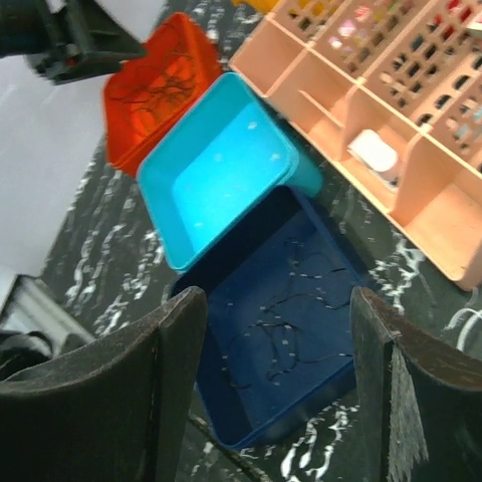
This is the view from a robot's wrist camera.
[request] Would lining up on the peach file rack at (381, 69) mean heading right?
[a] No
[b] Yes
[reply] b
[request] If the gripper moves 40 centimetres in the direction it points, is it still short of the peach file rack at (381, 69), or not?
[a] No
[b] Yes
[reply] a
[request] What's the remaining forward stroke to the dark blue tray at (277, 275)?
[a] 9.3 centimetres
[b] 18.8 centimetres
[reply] b
